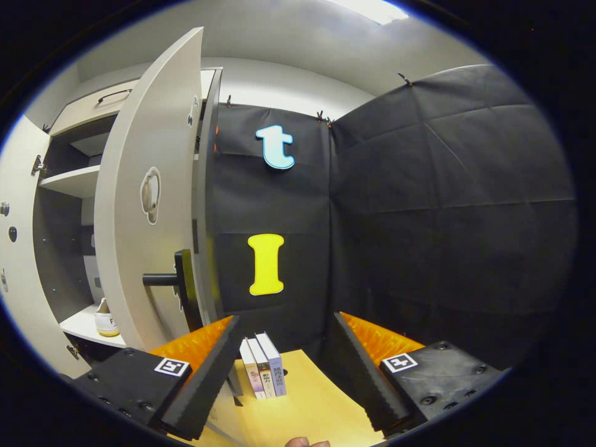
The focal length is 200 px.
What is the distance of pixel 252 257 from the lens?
2.700ft

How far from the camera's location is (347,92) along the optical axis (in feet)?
4.334

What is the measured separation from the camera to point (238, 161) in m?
0.815

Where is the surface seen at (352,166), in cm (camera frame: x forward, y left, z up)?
(87.6, -25.8, 30.2)

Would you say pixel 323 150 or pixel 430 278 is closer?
pixel 430 278

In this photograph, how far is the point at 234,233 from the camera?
79.2 cm

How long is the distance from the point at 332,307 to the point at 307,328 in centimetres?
19.5

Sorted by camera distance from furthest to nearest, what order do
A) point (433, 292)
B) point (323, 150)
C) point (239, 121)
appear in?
point (323, 150), point (239, 121), point (433, 292)

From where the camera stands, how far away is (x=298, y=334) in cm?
91.0

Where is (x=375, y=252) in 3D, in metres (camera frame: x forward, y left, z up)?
(0.739, -0.311, -0.127)

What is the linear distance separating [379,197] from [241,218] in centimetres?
56.9

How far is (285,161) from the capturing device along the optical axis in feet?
2.996

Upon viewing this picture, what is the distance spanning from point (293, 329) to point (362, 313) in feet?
1.245

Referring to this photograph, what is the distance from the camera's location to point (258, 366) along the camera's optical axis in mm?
392

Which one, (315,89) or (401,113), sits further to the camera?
(315,89)

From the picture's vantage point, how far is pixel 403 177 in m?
0.632

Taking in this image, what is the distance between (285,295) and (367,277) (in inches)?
15.49

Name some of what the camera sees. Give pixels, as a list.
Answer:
- black lever handle (172,280)
